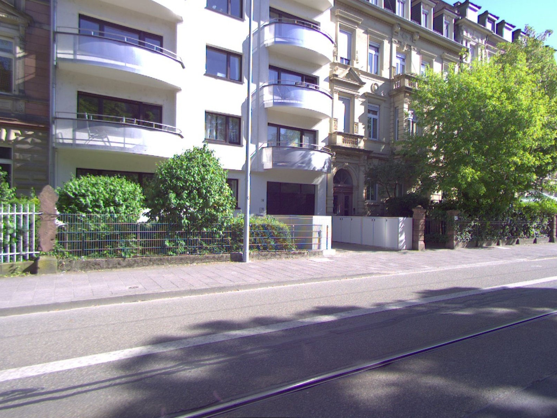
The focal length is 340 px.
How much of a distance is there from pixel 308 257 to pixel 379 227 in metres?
5.27

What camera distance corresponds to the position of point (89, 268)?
7911mm

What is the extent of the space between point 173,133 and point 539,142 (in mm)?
15853

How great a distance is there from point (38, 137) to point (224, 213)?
785 cm

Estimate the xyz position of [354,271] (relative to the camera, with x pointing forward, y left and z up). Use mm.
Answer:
(8946, -1977, -1553)

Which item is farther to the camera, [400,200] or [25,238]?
[400,200]

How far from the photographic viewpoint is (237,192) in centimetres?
1649

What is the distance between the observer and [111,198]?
1110cm

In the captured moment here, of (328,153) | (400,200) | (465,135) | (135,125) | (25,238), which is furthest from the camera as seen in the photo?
(400,200)

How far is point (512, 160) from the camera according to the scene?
49.3 ft

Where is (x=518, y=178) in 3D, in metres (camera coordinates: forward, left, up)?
(16.61, -11.35, 1.38)

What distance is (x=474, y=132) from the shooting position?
51.8 feet

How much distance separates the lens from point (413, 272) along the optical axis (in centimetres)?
920

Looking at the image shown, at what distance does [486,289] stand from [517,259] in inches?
266

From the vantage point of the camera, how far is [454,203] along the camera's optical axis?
17644 millimetres

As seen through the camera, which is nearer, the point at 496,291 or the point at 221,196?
the point at 496,291

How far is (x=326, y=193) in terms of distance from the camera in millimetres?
19234

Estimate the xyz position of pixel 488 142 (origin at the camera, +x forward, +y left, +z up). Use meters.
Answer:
(16.55, -9.91, 3.02)

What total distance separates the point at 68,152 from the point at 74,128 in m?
0.98

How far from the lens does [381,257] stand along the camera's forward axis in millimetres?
11408

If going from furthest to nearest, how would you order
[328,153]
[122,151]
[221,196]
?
1. [328,153]
2. [122,151]
3. [221,196]

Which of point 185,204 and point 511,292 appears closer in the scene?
point 511,292

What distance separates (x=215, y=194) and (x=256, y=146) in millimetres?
7442
